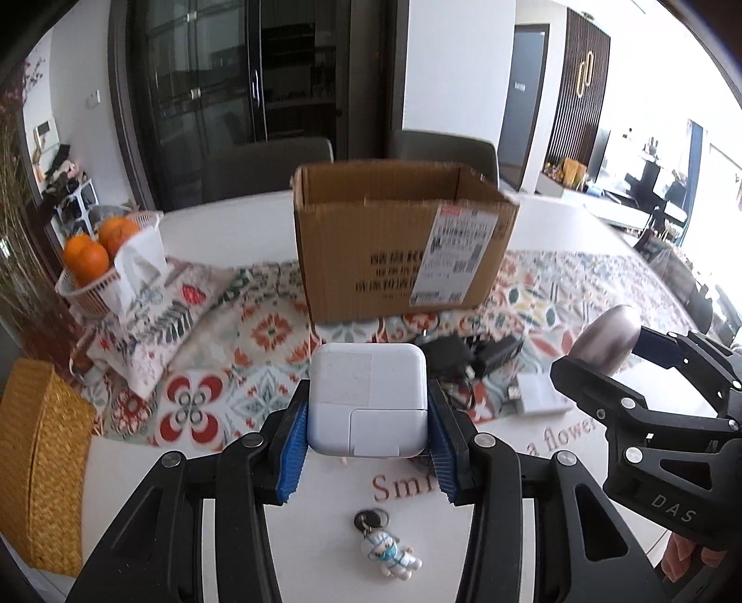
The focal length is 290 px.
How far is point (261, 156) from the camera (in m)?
0.63
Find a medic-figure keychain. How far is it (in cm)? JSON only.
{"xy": [385, 549], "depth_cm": 16.4}
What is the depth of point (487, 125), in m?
1.26
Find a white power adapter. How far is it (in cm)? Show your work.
Position in the image: (367, 390)
Edge pixels: (308, 399), (426, 401)
Apparent size = sqrt((426 - 308)^2 + (401 - 399)^2) = 118 px
Real size: about 4.2 cm
Distance from the camera = focal length * real size / apparent size = 290 * 4.2 / 118 = 10.3 cm
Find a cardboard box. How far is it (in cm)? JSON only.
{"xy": [364, 218], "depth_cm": 25.4}
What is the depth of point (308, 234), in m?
0.26
